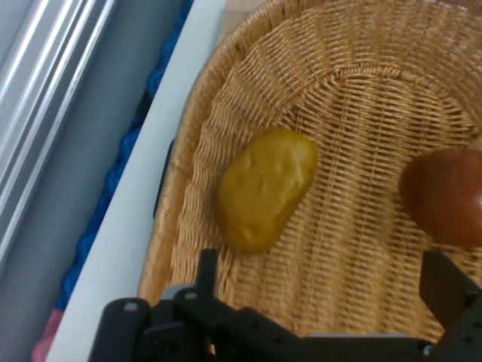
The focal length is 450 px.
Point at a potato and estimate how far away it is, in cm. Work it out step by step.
Position in the image: (264, 188)
Opposite edges: (227, 244), (295, 132)
Size in pixels = sqrt((295 - 227)**2 + (244 - 132)**2) = 131 px
True size ~ 9.2 cm
Depth = focal length * true size / size in pixels = 450 * 9.2 / 131 = 31.6 cm
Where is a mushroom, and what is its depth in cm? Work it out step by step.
Position in the image: (443, 194)
Opposite edges: (440, 150), (440, 243)
Size in pixels = 243 - 150 = 93 px
True size ~ 6.4 cm
Depth = focal length * true size / size in pixels = 450 * 6.4 / 93 = 31.0 cm
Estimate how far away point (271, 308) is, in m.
0.338
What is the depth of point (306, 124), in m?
0.357
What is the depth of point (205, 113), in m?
0.315
